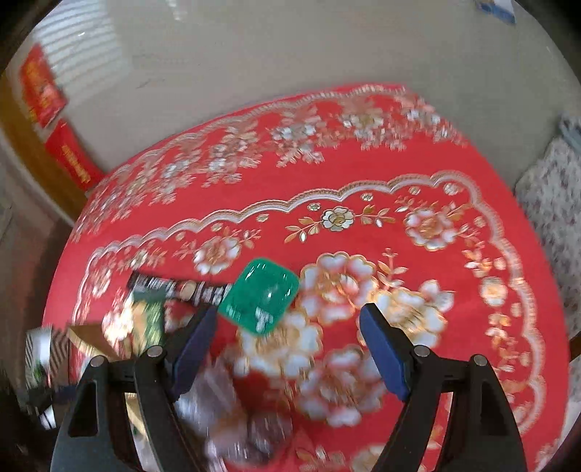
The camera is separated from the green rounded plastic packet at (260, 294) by 16 centimeters.
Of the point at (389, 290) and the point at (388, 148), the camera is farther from the point at (388, 148).
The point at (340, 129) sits 28 centimeters from the camera.
